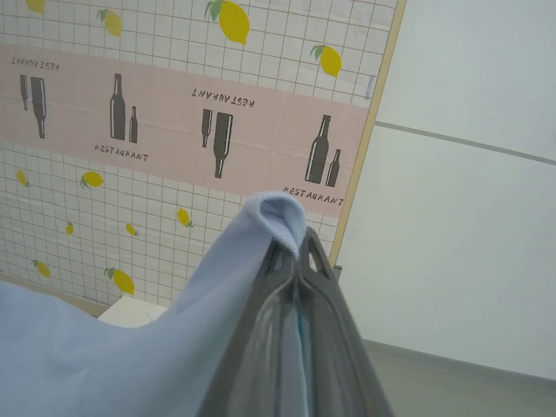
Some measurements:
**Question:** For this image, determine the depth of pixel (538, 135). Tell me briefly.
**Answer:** Around 0.823 meters.

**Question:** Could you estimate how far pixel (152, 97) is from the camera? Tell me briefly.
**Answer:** Depth: 0.799 meters.

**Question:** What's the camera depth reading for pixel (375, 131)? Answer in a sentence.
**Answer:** It's about 0.883 meters away.

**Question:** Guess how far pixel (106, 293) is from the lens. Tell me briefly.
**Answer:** Roughly 1.043 meters.

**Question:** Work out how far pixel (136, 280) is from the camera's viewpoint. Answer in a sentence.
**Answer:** The camera is 0.999 meters from pixel (136, 280).

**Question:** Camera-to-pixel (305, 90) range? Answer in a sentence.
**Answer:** The camera is 0.733 meters from pixel (305, 90).

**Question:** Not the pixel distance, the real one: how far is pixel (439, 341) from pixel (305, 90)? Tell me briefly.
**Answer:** Estimated: 1.034 meters.

